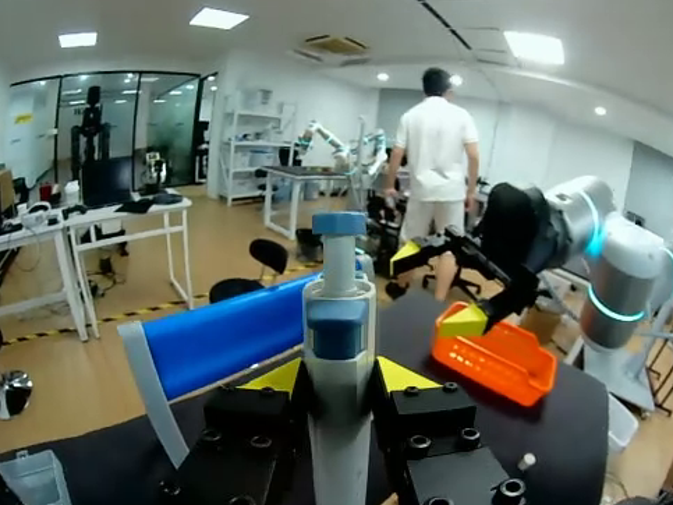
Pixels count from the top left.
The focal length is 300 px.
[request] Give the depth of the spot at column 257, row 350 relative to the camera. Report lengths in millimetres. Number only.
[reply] 263
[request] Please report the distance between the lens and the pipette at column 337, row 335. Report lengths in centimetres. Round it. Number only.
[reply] 9
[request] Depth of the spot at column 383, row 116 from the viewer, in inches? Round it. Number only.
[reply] 236
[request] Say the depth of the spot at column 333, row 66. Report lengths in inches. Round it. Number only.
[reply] 168
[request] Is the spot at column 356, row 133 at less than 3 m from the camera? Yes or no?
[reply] no
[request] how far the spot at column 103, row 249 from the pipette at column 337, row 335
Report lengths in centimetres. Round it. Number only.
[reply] 334
